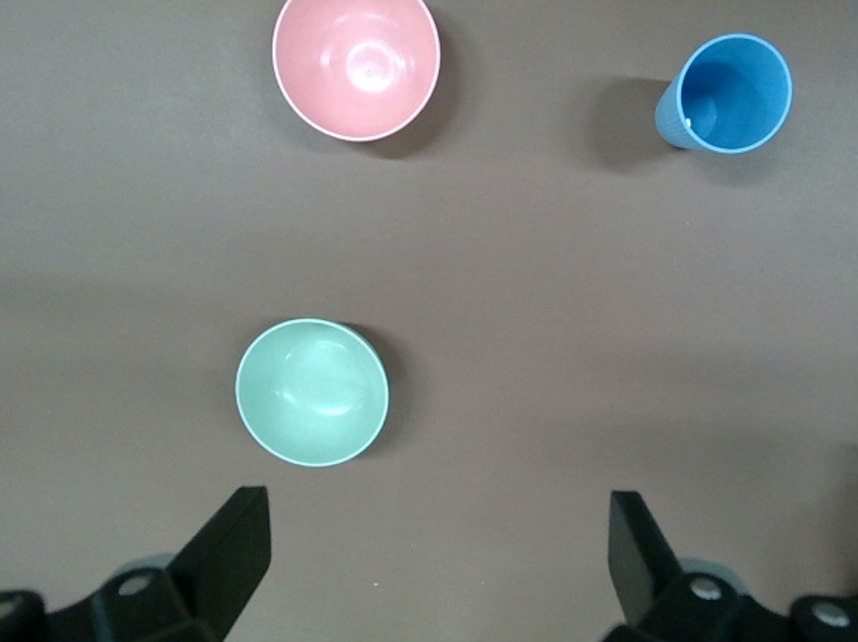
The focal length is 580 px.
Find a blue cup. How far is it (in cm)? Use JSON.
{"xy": [726, 102], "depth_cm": 49.1}
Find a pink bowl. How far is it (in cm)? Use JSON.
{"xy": [354, 36], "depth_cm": 49.7}
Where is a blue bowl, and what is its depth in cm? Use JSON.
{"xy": [310, 379], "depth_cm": 55.3}
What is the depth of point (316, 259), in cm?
54.3
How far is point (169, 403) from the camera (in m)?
0.567
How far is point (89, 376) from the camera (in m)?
0.563
